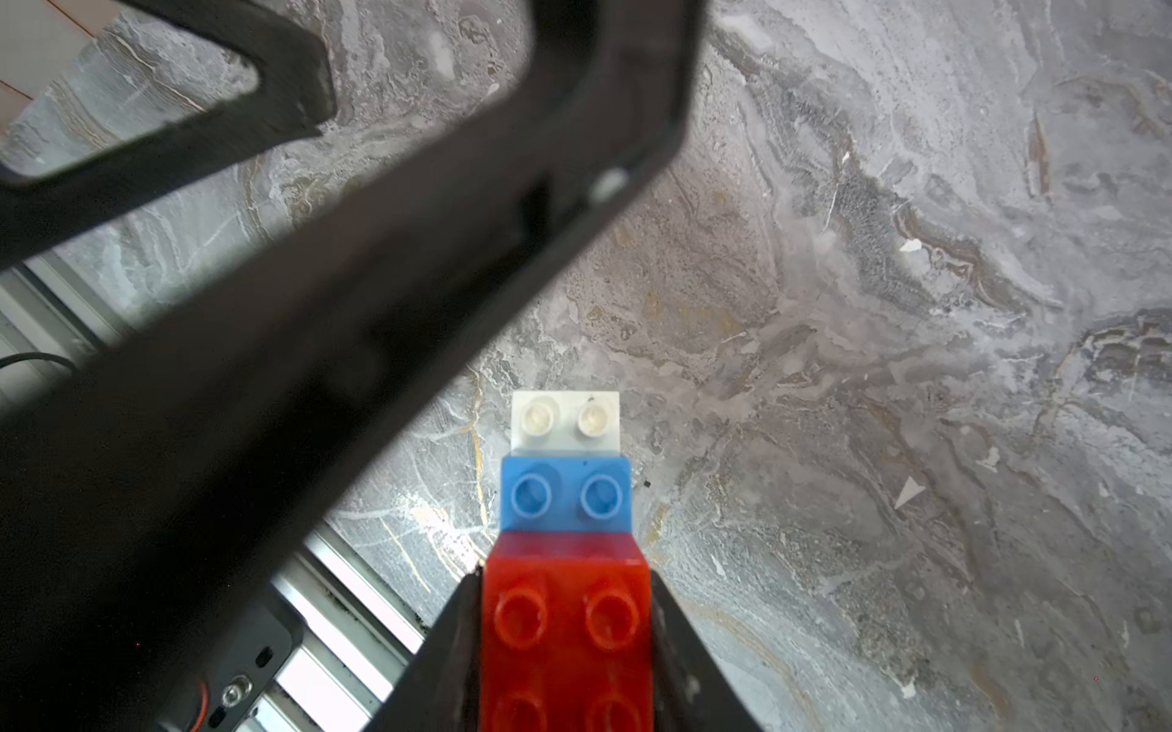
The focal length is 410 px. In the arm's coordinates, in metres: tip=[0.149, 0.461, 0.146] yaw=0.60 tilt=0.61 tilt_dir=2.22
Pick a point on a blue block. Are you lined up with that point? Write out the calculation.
Blue block: at (566, 493)
Going straight down, the gripper lands at: (565, 594)
Gap right in the image: about 0.001 m
Gap up in the image: about 0.022 m
Image right, in the arm's axes = (cos(yaw), sin(yaw)) = (cos(0.60), sin(0.60)) = (0.825, 0.565)
Image up, in the arm's axes = (-sin(yaw), cos(yaw)) = (-0.565, 0.825)
Move = gap right * image right + gap up * image up = 0.001 * (0.825, 0.565) + 0.022 * (-0.565, 0.825) = (-0.012, 0.019) m
Goal = tip + move = (0.149, 0.461) + (-0.012, 0.019) = (0.137, 0.480) m
Distance to move = sqrt((-0.012)^2 + 0.019^2) = 0.022 m
Lined up (within 0.02 m)? 0.022 >= 0.02, so no
